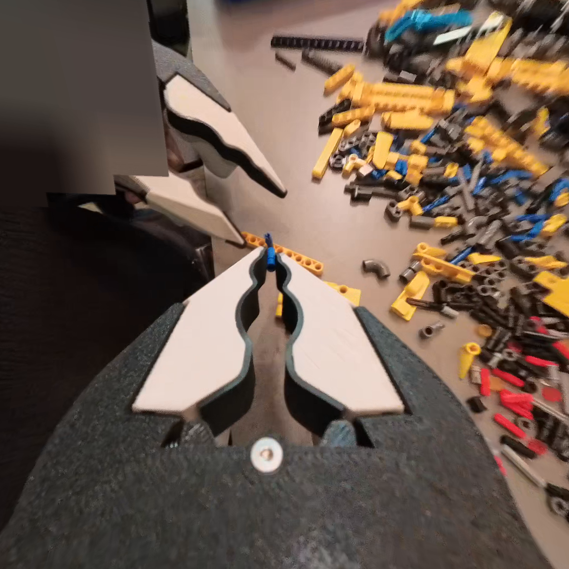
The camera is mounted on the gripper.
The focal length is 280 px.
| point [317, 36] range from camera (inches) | 12 |
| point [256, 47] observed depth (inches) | 12 |
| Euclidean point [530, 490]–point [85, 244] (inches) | 13 |
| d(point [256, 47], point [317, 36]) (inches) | 3 |
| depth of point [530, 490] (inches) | 6 |
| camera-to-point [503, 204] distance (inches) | 9 |
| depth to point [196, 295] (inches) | 4 |
